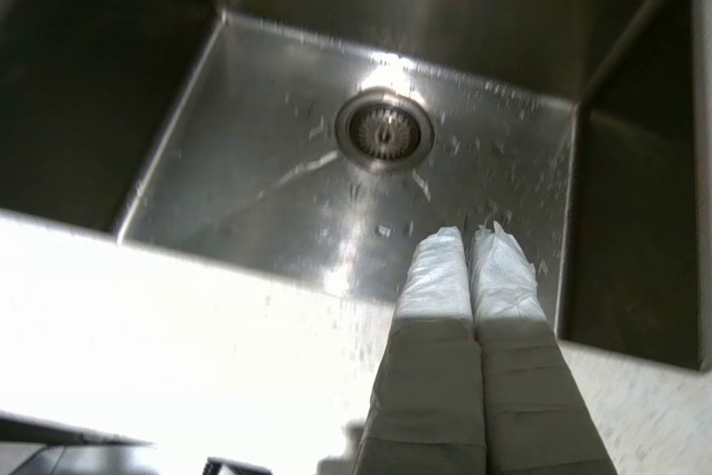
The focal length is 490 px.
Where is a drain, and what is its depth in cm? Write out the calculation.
Pixel: (385, 134)
Edge pixels: (336, 130), (432, 130)
Span in pixels = 432 - 336 = 96 px
Physical span ≈ 11.9 cm
Depth = focal length × physical span / span in pixels = 490 × 11.9 / 96 = 60.7 cm
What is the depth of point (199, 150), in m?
0.559
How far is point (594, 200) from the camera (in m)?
0.549
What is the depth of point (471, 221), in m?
0.576
